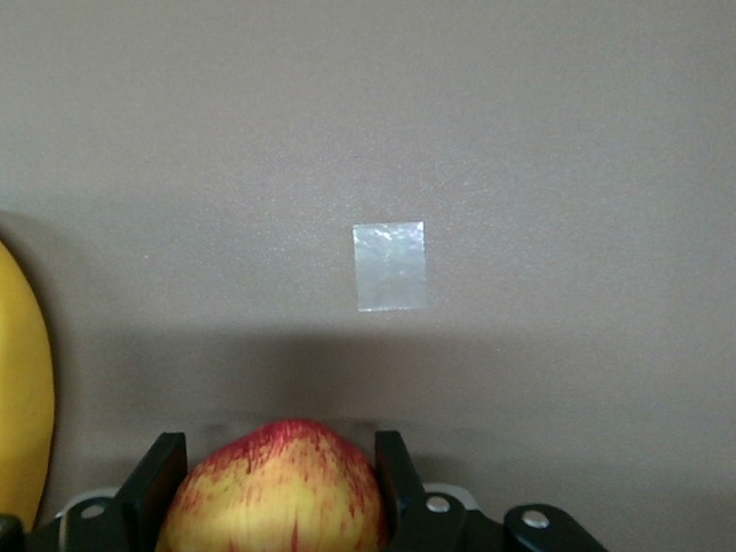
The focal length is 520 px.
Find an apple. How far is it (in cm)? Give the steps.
Position in the image: (285, 503)
Endpoints: (175, 497), (380, 497)
Size in the image = 380 - 175 = 205 px
Real size ≈ 5.3 cm
Depth = focal length × real size / size in the image = 520 × 5.3 / 205 = 13.4 cm
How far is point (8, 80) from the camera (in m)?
0.187
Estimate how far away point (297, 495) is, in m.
0.125
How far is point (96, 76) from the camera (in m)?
0.185
